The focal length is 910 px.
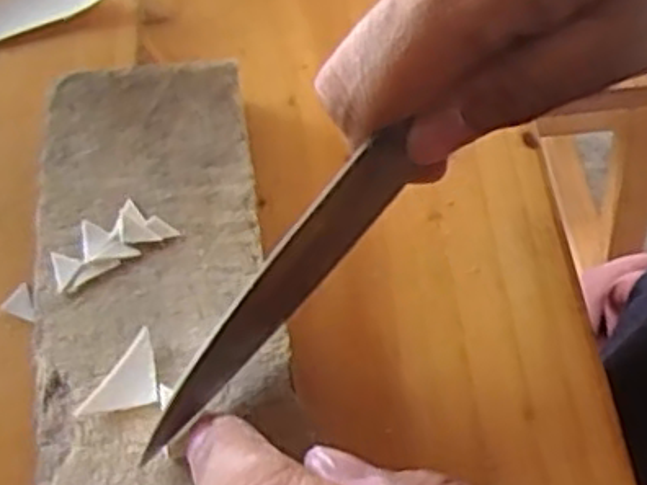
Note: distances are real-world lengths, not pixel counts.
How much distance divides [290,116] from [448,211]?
0.055m

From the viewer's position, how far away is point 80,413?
19.0cm

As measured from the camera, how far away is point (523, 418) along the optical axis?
0.200 metres

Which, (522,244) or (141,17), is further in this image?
(141,17)

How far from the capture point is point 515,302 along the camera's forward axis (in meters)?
0.218

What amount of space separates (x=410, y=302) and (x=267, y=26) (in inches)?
4.31

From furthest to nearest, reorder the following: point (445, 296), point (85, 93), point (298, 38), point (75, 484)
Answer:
1. point (298, 38)
2. point (85, 93)
3. point (445, 296)
4. point (75, 484)

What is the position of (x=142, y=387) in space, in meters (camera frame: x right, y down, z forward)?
(-0.037, 0.030, 0.193)

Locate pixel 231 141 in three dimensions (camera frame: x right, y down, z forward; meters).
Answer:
(-0.023, -0.026, 0.234)

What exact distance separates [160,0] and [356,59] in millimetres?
121

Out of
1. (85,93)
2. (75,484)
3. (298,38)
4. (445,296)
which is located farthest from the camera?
(298,38)

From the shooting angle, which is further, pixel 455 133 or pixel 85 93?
pixel 85 93

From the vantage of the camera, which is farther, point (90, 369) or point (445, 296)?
point (445, 296)

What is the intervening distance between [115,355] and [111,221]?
37mm

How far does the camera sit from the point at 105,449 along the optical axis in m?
0.187

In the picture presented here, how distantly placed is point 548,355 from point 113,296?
10.0 cm

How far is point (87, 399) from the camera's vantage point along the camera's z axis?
19.1 cm

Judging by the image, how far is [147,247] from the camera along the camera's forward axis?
21.5cm

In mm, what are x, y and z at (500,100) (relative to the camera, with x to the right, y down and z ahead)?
(38, -31, 195)

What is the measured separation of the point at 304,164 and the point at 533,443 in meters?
0.099

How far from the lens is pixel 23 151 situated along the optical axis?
0.251 meters

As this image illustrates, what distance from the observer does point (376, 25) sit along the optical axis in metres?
0.186

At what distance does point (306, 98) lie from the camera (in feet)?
0.858
